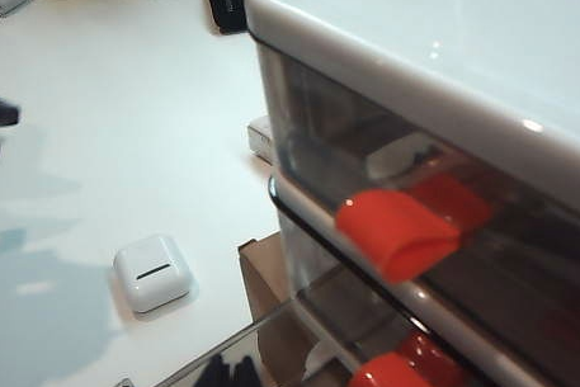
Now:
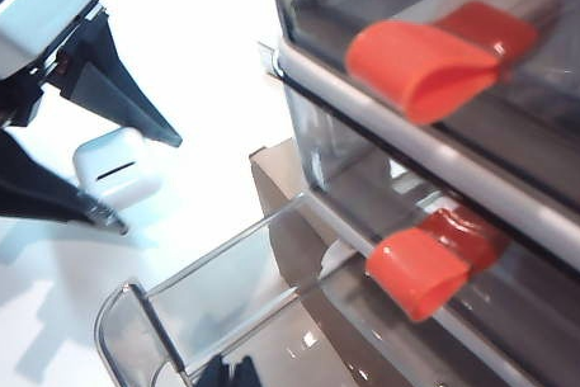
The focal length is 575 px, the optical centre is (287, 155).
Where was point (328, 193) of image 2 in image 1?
[312, 302]
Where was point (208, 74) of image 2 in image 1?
[200, 154]
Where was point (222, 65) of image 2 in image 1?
[214, 146]
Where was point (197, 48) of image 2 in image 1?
[190, 128]
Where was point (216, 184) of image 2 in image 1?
[203, 266]
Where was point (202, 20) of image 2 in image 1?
[196, 101]
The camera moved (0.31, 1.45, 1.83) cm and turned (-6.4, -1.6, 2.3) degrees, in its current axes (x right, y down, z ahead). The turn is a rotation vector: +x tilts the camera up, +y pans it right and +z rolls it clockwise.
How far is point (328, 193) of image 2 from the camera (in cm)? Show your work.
Same point in image 1: (312, 302)
Lens distortion: small
Without the rotation = (312, 302) rotated by (6.4, 1.6, -2.3) degrees = (332, 234)
Parallax in y = 234 - 193 = 41 px
Pixels from centre = 234 - 155 = 79 px
Depth = (focal length * move down - pixels from centre * move ahead) / parallax = (575 * 1.45 - 79 * 1.83) / 41 = (833.75 - 144.57) / 41 = 689.18 / 41 = 16.8 cm
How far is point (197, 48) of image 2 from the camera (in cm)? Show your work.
Same point in image 1: (190, 128)
Lens distortion: small
Without the rotation = (190, 128) rotated by (6.4, 1.6, -2.3) degrees = (203, 67)
Parallax in y = 67 - 48 = 19 px
Pixels from centre = 67 - 155 = -88 px
Depth = (focal length * move down - pixels from centre * move ahead) / parallax = (575 * 1.45 - (-88) * 1.83) / 19 = (833.75 - (-161.04)) / 19 = 994.79 / 19 = 52.4 cm
